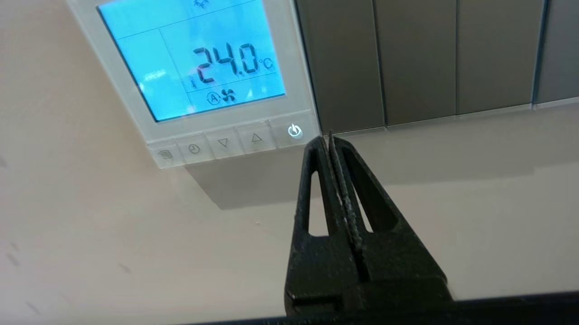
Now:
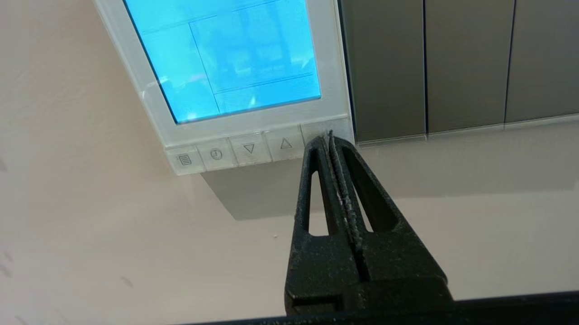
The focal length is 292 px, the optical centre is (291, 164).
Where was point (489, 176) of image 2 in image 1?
[454, 164]
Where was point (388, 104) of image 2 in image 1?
[349, 99]
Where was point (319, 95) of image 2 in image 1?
[284, 93]
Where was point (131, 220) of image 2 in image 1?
[124, 212]
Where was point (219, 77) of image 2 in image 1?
[191, 78]
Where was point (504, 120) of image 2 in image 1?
[456, 112]
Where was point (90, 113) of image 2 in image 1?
[79, 113]
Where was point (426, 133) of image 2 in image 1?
[385, 125]
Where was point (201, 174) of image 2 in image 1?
[185, 168]
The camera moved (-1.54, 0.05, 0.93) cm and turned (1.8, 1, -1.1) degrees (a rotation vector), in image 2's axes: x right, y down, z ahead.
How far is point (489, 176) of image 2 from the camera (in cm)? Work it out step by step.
Same point in image 1: (454, 164)
Lens distortion: small
With the camera's turn undone = (454, 164) rotated by (-1.8, -1, 1.1) degrees = (447, 176)
Shift in x = 447 - 489 = -42 px
Pixels from centre = 447 - 291 = 156 px
Depth = (focal length × move right - pixels from centre × move ahead) / shift = (292 × (-1.54) - 156 × 0.93) / (-42) = (-449.68 - 145.08) / (-42) = -594.76 / (-42) = 14.2 cm
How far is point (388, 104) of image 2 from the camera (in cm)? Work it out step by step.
Same point in image 1: (349, 99)
Lens distortion: small
With the camera's turn undone = (349, 99) rotated by (-1.8, -1, 1.1) degrees = (345, 110)
Shift in x = 345 - 388 = -43 px
Pixels from centre = 345 - 291 = 54 px
Depth = (focal length × move right - pixels from centre × move ahead) / shift = (292 × (-1.54) - 54 × 0.93) / (-43) = (-449.68 - 50.22) / (-43) = -499.9 / (-43) = 11.6 cm
